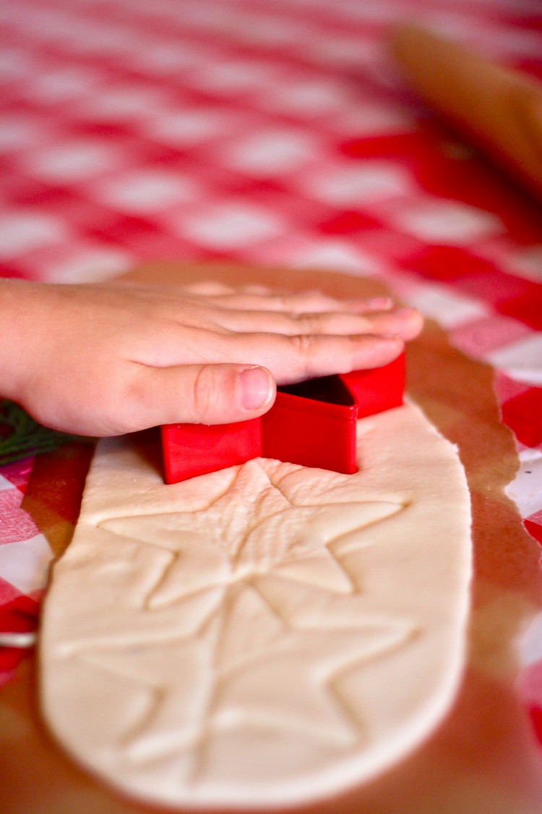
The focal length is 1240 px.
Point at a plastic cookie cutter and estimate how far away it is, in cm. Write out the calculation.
Position in the image: (290, 425)
Edge pixels: (163, 464), (402, 391)
Size in the image = √((402 - 163)² + (464 - 391)²) = 250 px
Actual size ≈ 7.0 cm
Distance from the camera = focal length × actual size / size in the image = 1240 × 7.0 / 250 = 34.7 cm
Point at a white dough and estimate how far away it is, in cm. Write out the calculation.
Position in the image: (261, 619)
Edge pixels: (43, 710), (469, 534)
Size in the image = √((469 - 43)² + (710 - 534)²) = 461 px
Actual size ≈ 11.1 cm
Distance from the camera = focal length × actual size / size in the image = 1240 × 11.1 / 461 = 29.9 cm
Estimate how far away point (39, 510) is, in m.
0.353
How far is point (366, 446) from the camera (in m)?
0.361
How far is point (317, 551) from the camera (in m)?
0.318
